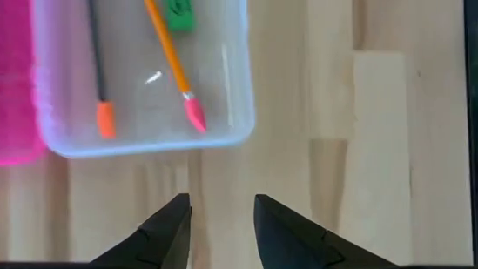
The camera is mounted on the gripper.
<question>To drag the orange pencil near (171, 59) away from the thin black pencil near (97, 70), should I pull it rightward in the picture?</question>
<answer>yes</answer>
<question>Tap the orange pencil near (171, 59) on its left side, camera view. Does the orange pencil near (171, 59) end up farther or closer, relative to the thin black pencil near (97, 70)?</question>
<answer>farther</answer>
